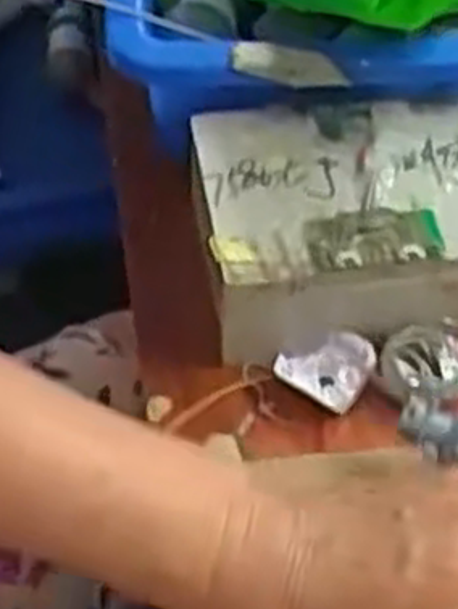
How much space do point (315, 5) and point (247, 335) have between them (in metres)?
0.142

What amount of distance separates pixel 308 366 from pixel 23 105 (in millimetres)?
483

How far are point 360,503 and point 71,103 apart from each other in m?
0.565

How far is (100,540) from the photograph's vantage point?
0.366 m

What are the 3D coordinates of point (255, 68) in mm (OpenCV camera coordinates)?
(11, -96, 473)

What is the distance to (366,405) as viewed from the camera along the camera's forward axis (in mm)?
450

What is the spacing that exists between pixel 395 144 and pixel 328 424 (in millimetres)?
119

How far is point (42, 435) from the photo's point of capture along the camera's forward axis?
1.205 ft

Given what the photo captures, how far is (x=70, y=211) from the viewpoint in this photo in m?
0.709

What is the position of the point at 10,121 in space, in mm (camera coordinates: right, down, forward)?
(-156, -132, 859)

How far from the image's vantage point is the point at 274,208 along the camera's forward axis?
453 millimetres

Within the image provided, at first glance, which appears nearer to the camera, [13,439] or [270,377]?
[13,439]

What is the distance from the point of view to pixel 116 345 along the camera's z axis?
0.543 m

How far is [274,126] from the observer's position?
485 millimetres

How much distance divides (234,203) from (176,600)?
0.156 meters

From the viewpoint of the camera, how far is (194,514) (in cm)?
36.6

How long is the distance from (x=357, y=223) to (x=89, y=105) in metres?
0.454

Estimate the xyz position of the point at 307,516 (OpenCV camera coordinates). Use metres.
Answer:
(0.025, 0.066, 0.375)

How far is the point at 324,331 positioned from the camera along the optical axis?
1.514ft

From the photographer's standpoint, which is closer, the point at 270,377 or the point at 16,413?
the point at 16,413
